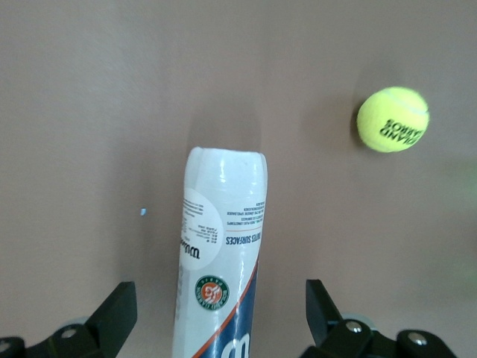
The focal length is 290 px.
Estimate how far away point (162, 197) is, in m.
0.28
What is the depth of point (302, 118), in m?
0.31
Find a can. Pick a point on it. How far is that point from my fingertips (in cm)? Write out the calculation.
Where the fingertips would meet: at (221, 285), depth: about 16.4 cm
Can: at (220, 253), depth: about 23.4 cm
Forward = object depth - fingertip depth = 23.4 - 16.4 = 7.0 cm
Right of the fingertips: about -0.5 cm
Down from the fingertips: about 0.0 cm
Straight-line distance = sqrt(forward^2 + right^2 + down^2) = sqrt(7.0^2 + (-0.5)^2 + 0.0^2) = 7.0 cm
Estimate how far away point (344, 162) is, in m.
0.34
